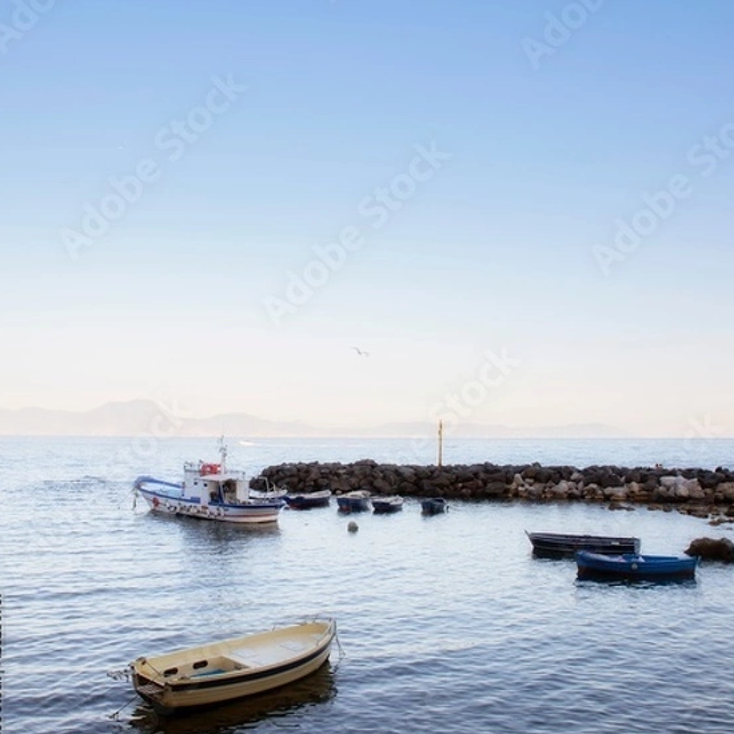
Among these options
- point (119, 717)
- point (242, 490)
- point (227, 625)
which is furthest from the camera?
point (242, 490)

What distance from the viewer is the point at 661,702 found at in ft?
70.0

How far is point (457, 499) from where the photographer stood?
74833 millimetres

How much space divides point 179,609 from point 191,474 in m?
30.8

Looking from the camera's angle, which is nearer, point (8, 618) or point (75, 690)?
point (75, 690)

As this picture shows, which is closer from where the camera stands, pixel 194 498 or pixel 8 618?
pixel 8 618

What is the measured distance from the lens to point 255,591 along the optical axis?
35.3m

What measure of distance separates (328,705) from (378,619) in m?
8.79

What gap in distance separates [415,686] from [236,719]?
5.28 m

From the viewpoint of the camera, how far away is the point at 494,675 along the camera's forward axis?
23.4 metres

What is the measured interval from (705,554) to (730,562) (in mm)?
1336

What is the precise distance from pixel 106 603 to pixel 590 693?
66.9 feet

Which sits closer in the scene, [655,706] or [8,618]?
[655,706]

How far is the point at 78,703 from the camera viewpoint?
21164mm

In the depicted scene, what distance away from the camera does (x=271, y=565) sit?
4250 cm

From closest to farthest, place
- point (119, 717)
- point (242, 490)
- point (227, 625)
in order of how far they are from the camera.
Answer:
point (119, 717), point (227, 625), point (242, 490)

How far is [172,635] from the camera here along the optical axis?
1081 inches

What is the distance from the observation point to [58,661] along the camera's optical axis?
81.4ft

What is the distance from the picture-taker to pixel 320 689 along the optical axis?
2239 cm

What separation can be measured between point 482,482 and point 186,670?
195 ft

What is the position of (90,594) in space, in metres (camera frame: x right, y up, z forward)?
(-12.24, -10.10, 34.63)

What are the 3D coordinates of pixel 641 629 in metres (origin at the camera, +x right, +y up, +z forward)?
(10.25, -9.83, 28.98)

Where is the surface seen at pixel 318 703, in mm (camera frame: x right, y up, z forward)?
(-1333, -9254, 21355)
